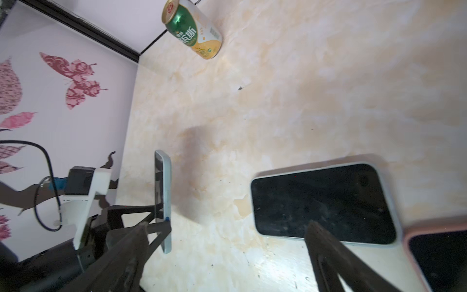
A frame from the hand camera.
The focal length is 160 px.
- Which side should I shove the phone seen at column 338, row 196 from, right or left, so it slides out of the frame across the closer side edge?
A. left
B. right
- A
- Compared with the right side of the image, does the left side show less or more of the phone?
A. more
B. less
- B
